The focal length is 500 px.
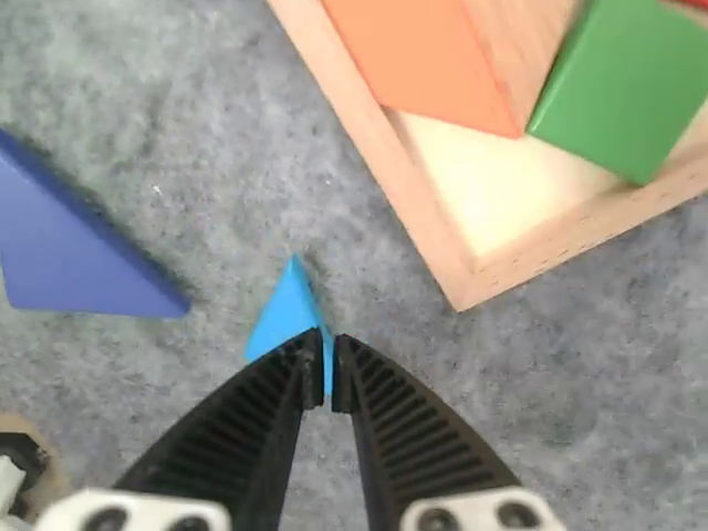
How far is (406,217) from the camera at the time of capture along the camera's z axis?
0.446ft

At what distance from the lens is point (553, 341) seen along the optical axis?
16.2 cm

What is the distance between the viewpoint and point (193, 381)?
0.160 m

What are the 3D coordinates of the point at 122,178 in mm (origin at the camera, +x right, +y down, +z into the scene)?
(-60, -21, 134)

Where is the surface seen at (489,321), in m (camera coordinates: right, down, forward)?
(0.044, 0.019, 0.158)

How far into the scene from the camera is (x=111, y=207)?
136mm

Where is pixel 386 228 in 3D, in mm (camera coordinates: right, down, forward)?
(11, -9, 144)

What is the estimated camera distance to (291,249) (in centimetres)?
14.4

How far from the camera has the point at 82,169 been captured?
132 mm

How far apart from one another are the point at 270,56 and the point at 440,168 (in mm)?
53

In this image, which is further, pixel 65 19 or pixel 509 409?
pixel 509 409

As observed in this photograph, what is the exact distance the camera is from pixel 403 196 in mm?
134

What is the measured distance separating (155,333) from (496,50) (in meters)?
0.122

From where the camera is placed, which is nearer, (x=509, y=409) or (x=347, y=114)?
(x=347, y=114)

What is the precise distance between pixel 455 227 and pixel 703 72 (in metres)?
0.070

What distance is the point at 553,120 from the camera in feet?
0.413

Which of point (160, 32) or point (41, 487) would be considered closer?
point (160, 32)

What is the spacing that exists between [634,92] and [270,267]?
0.344 feet

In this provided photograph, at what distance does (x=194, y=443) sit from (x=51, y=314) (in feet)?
0.291

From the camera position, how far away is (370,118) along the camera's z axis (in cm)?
12.3

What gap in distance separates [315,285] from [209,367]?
0.144ft
